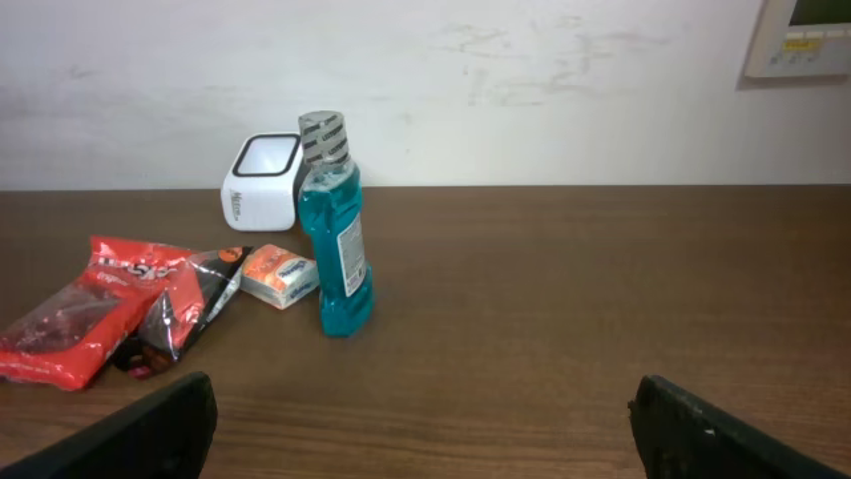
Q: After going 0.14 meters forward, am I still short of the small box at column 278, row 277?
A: Yes.
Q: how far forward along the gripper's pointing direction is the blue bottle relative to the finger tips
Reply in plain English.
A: Only counting the approach direction, the blue bottle is forward of the fingertip plane by 0.21 meters.
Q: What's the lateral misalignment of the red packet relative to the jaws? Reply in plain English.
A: I need to move sideways to line up with the red packet, and the move is 0.27 meters to the left.
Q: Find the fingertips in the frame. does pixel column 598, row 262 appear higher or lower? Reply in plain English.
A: In the frame, pixel column 598, row 262 appears higher than the fingertips.
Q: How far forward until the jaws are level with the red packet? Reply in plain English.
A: The approach-axis offset between the TCP and the red packet is 0.21 meters.
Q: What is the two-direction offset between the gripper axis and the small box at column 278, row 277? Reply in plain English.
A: The sideways and vertical offset from the gripper's axis to the small box at column 278, row 277 is 0.13 meters to the left and 0.12 meters down.
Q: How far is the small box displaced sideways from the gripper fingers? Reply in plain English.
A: The left-right offset of the small box with respect to the end effector is 0.13 meters to the left.
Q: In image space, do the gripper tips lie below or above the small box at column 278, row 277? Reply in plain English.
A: The gripper tips appear below the small box at column 278, row 277 in the image.
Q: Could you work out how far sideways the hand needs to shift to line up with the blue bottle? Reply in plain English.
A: Measured sideways from the fingers, the position of the blue bottle is 0.06 meters to the left.
